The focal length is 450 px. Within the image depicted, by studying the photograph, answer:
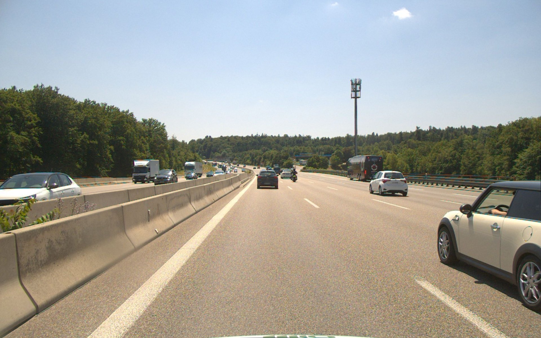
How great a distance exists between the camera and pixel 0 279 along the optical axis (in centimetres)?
434

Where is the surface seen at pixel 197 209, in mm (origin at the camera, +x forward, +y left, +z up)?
(15304, 2614, -1385)

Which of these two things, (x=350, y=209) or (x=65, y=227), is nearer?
(x=65, y=227)

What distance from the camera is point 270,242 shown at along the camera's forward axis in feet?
31.2

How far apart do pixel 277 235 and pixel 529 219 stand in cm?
580

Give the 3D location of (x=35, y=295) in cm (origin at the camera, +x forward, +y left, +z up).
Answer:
(475, 250, -129)

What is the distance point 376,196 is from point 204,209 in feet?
42.8

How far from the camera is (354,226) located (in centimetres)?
1229

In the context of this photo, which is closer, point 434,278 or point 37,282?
point 37,282

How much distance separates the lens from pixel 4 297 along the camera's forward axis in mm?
4305

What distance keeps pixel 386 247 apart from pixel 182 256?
13.0 feet

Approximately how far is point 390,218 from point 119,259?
9.69 metres

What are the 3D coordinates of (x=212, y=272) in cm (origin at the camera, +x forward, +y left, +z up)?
(663, 90, -148)

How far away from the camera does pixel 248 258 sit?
306 inches

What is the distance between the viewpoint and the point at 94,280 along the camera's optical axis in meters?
6.05

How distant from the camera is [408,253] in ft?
27.5

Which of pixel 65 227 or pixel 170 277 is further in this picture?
pixel 170 277

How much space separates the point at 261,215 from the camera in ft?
48.5

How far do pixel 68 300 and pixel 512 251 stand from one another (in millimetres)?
5353

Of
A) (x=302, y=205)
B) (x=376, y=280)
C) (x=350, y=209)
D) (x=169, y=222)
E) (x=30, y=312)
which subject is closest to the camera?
(x=30, y=312)

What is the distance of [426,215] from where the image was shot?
1555 centimetres

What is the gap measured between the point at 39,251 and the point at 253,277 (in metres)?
2.72

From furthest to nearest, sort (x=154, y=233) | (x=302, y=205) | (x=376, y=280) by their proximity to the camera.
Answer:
(x=302, y=205), (x=154, y=233), (x=376, y=280)
